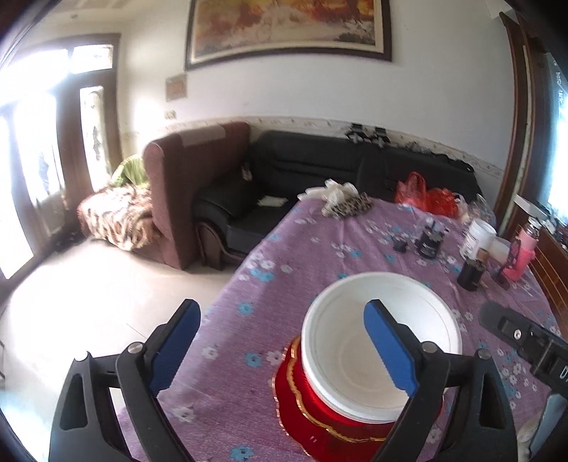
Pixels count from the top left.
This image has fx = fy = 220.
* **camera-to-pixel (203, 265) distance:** 1537 mm
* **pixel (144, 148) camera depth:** 975 mm
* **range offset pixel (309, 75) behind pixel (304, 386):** 1208 mm
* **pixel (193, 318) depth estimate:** 98 mm
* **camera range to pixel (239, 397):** 202 mm
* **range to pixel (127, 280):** 1323 mm
